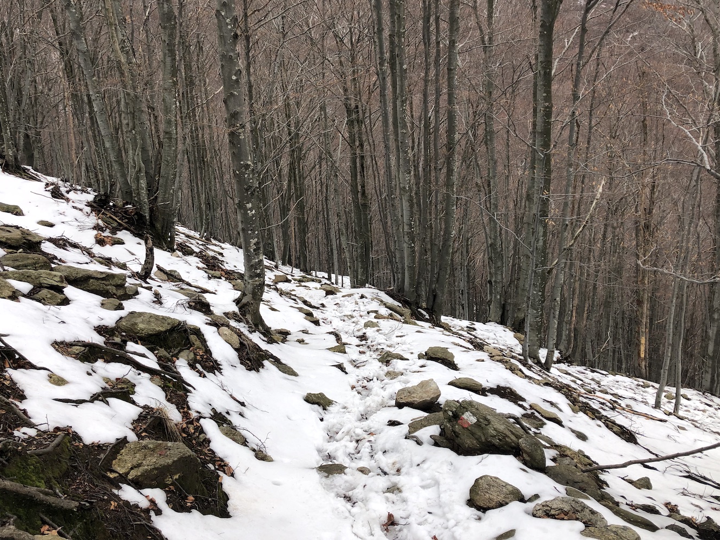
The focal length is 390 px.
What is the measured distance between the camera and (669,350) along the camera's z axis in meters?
8.37

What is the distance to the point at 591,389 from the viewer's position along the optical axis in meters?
8.21

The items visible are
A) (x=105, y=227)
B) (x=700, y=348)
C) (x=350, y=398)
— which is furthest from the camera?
(x=700, y=348)

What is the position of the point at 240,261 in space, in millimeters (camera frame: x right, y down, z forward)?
(-3293, -231, 10564)

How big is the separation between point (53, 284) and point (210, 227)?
35.6 feet

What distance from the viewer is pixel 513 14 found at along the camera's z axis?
13102 millimetres

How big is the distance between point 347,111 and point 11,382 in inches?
406

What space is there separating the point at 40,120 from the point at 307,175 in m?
9.63

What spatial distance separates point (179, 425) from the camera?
9.79 feet

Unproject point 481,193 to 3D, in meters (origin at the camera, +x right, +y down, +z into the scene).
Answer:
(4.16, -2.65, 13.49)

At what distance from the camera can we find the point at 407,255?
9056 mm

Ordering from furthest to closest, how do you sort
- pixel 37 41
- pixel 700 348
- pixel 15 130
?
1. pixel 700 348
2. pixel 37 41
3. pixel 15 130

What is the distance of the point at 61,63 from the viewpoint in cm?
1062

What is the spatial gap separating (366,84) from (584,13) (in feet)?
19.9

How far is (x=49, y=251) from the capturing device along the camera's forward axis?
4.54 m

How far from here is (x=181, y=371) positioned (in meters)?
3.59

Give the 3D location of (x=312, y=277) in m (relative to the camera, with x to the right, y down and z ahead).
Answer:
(-1.64, 0.25, 13.27)

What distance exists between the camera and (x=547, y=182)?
22.4 feet

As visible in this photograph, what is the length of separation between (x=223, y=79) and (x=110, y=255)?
2.98m

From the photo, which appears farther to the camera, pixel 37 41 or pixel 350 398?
pixel 37 41

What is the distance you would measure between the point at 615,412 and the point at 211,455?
6867mm

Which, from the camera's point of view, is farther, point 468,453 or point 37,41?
point 37,41

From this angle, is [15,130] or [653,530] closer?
[653,530]
